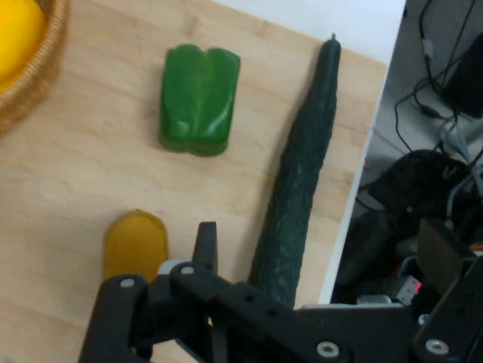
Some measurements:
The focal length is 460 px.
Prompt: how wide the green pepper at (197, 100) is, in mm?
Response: 55

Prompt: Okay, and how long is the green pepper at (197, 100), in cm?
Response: 8.0

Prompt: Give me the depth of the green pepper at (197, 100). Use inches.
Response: 13.6

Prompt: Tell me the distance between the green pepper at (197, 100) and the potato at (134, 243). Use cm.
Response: 11.6

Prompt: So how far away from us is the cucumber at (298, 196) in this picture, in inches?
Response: 14.2

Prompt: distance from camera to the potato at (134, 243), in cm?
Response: 31.8

